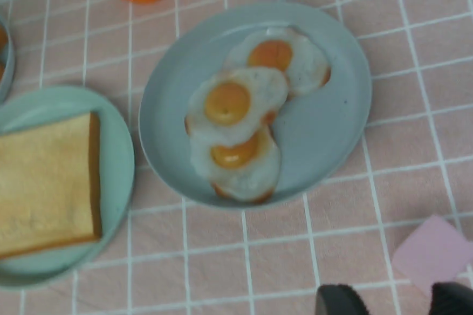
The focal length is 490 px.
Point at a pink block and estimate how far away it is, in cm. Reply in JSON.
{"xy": [434, 254], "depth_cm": 29.3}
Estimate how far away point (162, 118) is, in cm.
42.4
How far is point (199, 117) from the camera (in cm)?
39.4
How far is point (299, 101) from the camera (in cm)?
39.2
